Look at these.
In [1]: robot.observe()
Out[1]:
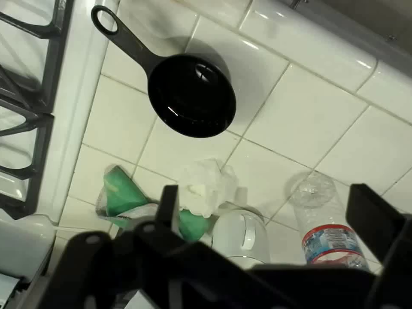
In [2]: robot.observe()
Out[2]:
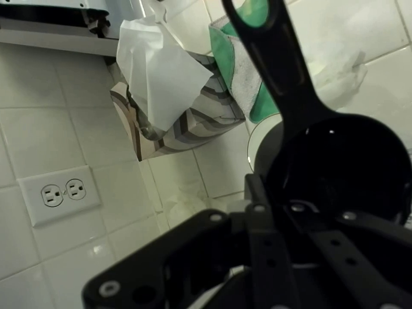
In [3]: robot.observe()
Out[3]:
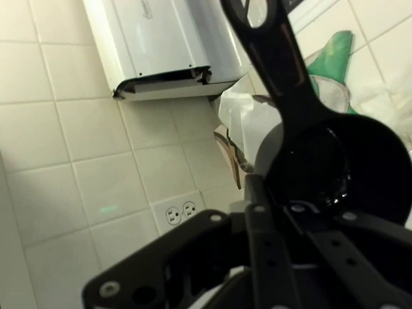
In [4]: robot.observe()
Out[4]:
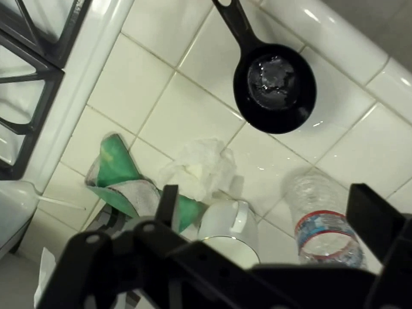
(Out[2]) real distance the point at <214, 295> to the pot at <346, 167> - 125mm
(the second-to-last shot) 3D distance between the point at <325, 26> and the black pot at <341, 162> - 397mm
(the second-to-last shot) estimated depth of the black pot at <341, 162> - 182mm
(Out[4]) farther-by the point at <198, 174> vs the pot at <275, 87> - 65mm
